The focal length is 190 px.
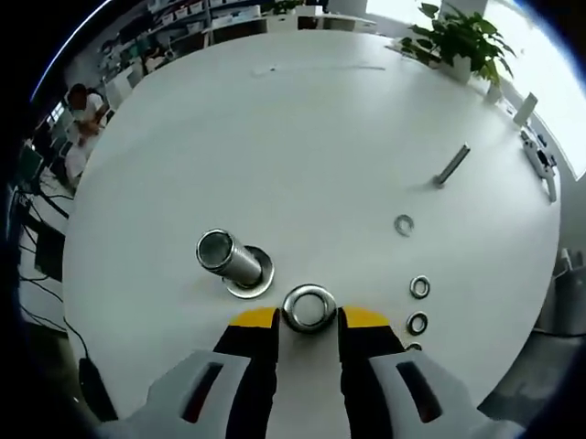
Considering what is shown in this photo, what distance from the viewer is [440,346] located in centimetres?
11.6

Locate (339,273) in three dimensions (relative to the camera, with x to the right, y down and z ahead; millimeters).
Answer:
(25, 38, 145)

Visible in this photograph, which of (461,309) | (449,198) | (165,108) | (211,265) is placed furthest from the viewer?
(165,108)

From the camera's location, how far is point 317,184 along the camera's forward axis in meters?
0.18

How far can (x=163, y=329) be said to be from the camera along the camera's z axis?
119mm

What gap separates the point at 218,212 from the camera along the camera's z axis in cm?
16.4

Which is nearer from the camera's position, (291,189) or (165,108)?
(291,189)

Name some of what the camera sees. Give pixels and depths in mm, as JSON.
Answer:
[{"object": "white desk", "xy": [311, 146], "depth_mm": 197}, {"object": "threaded stud", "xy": [227, 256], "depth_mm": 83}]

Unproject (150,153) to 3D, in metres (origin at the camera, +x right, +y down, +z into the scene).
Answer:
(-0.230, -0.106, 0.202)

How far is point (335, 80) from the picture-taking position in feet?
0.89

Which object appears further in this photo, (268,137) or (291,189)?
(268,137)

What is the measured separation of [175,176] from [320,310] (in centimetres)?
20.8

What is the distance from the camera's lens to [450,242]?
155 millimetres

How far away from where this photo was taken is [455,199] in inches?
6.92

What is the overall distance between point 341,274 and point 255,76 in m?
0.37

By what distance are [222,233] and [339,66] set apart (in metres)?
0.42

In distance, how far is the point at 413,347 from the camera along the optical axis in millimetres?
115

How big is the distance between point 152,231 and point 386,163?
26.1 centimetres
